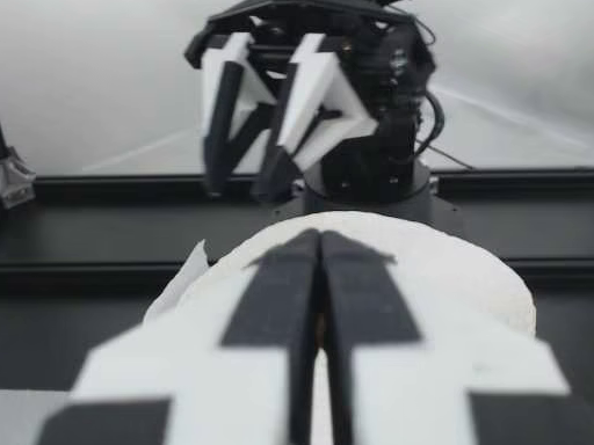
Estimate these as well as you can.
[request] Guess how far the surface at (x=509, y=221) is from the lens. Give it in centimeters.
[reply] 66.8 cm
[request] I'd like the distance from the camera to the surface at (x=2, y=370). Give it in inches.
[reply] 21.6 in
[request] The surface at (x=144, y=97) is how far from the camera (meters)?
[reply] 0.737 m
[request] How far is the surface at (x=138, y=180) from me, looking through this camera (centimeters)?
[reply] 72.8 cm
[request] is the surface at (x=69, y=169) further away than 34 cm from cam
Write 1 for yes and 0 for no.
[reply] 1
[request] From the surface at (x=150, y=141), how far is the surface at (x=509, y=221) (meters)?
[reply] 0.365 m
